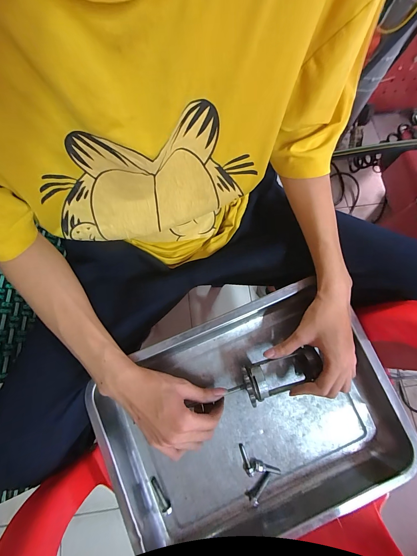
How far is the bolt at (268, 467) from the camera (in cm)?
37.0
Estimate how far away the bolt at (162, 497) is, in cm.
36.0
